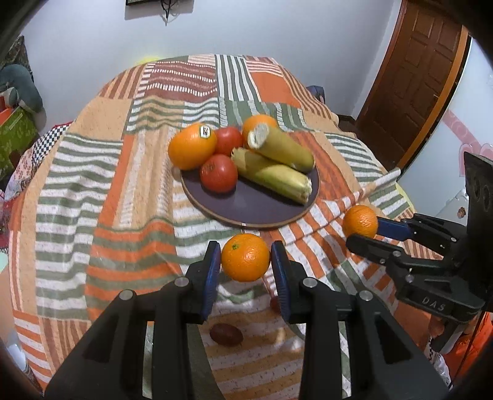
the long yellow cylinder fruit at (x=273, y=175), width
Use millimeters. 33 mm
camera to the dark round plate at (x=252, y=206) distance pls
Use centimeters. Depth: 23.0 cm.
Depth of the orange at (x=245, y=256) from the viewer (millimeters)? It's roughly 115 mm from the lens.
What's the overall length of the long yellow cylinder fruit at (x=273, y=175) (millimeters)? close to 111 mm
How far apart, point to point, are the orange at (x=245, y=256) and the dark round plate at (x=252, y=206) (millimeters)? 119 mm
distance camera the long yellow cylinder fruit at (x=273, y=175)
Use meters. The camera is 0.226 m from the long yellow cylinder fruit at (x=273, y=175).
